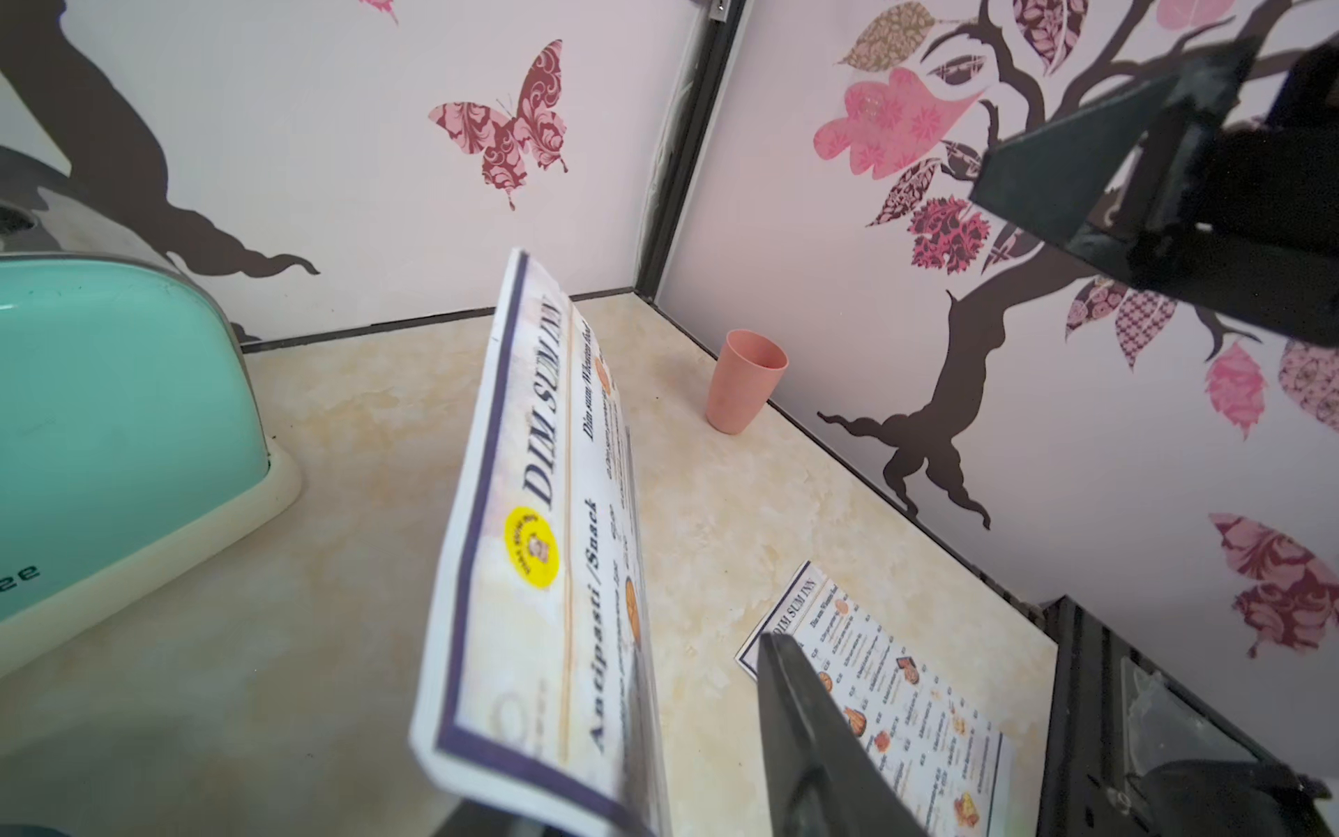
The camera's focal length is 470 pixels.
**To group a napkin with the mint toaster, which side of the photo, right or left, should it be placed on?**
Left

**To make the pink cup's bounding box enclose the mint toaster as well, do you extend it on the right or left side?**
Left

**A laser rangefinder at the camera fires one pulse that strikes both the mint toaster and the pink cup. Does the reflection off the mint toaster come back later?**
No

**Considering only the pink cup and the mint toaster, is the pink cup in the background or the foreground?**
The background

